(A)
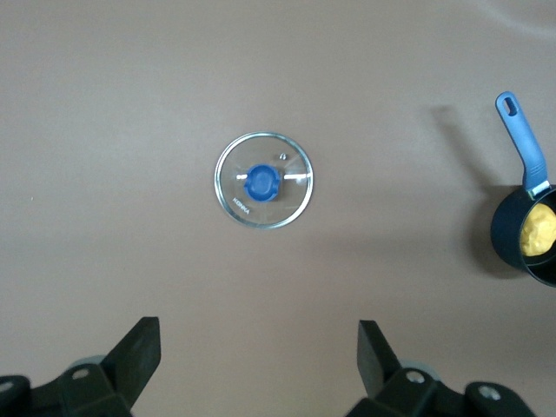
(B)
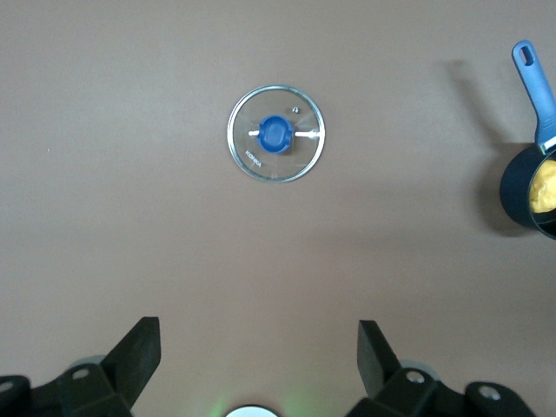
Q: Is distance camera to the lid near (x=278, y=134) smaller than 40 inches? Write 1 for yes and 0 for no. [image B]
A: 1
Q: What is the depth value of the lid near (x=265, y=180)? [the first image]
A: The camera is 21.5 inches from the lid near (x=265, y=180).
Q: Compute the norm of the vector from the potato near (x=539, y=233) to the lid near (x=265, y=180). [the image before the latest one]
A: 18.3 inches
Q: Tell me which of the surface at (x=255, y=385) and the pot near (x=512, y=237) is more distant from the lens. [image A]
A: The surface at (x=255, y=385) is more distant.
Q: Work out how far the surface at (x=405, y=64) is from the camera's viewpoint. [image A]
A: 22.7 inches or so.
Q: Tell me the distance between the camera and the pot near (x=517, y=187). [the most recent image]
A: The pot near (x=517, y=187) sits about 22.2 inches away.
